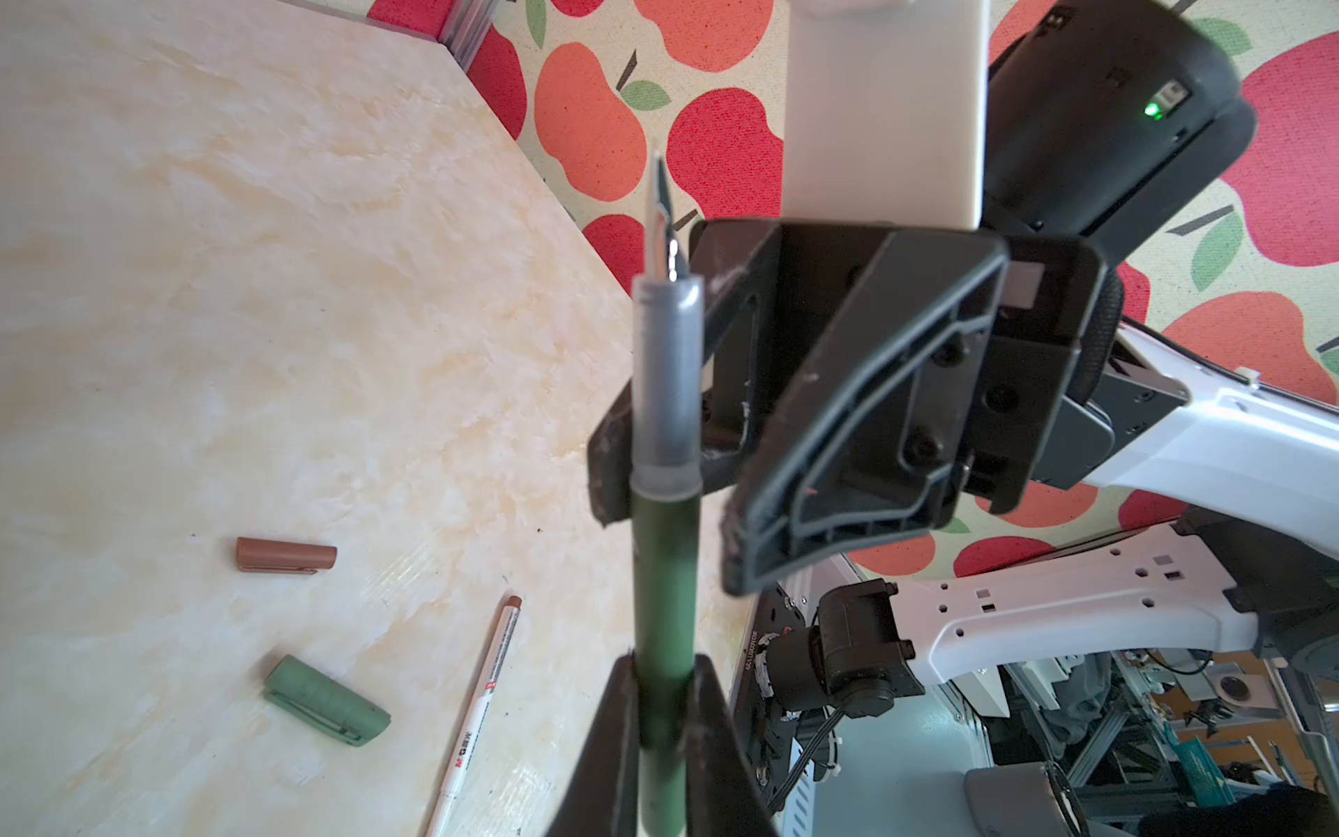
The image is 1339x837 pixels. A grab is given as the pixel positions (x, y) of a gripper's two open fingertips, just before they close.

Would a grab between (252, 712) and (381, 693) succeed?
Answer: No

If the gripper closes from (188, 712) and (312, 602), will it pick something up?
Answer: No

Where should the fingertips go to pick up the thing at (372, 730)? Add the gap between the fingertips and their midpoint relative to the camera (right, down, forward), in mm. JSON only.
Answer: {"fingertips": [[253, 657], [391, 748]], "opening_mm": 77, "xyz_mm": [-163, 134, 227]}

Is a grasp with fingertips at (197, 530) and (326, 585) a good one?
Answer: No

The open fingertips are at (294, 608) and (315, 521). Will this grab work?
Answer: Yes

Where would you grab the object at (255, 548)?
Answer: [[275, 598], [294, 525]]

